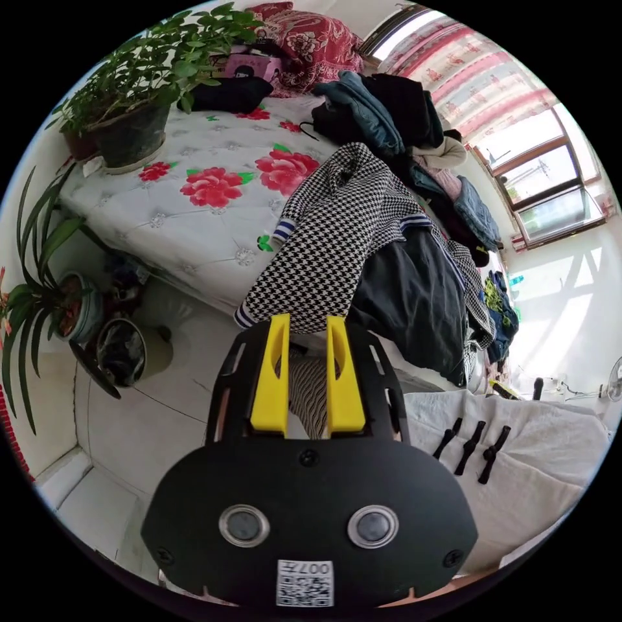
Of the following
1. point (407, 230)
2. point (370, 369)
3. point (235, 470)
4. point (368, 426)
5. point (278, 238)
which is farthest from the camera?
point (407, 230)

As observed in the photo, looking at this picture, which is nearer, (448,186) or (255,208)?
(255,208)

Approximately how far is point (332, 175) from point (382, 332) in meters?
0.347

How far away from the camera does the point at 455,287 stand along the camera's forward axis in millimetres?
435

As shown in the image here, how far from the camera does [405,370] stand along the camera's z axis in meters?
0.371

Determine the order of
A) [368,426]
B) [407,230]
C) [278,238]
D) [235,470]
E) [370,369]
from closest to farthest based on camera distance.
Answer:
[235,470], [368,426], [370,369], [278,238], [407,230]

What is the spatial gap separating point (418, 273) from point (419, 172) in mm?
492

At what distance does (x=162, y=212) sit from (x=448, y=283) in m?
0.673

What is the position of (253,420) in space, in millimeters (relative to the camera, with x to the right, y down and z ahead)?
(-23, 40, 61)

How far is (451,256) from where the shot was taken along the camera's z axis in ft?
1.665

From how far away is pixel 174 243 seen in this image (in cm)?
23.7

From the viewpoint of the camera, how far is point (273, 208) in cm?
31.4

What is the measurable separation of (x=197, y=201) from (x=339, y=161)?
0.335 meters

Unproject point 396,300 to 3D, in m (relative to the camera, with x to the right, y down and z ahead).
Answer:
(0.167, -0.031, 0.338)

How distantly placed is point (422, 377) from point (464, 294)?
32.9 cm

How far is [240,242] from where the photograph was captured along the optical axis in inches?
10.90

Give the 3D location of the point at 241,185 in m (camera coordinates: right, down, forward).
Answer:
(-0.143, -0.266, 0.297)

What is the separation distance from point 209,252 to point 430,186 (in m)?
0.787

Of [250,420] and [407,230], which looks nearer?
[250,420]

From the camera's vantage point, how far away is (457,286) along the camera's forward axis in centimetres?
44.4

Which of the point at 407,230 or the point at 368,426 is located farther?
the point at 407,230

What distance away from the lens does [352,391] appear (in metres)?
0.073

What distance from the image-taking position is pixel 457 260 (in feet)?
1.665
